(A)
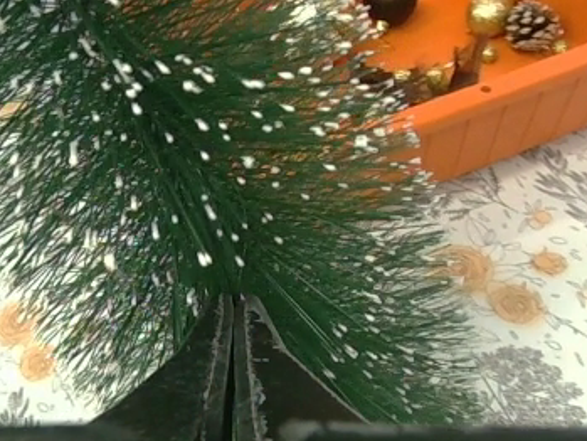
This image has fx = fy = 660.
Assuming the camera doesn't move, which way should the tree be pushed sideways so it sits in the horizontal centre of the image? right
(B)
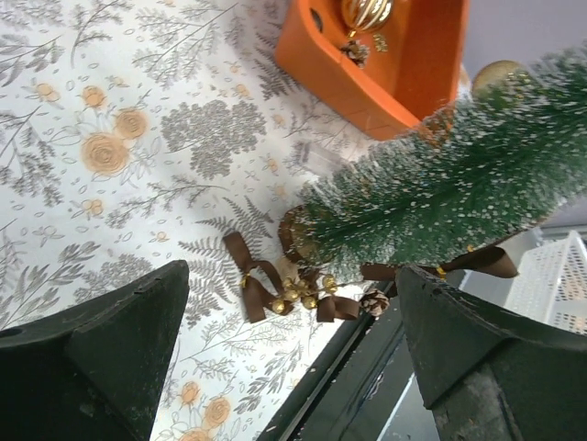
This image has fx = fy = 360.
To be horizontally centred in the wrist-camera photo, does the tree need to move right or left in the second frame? left
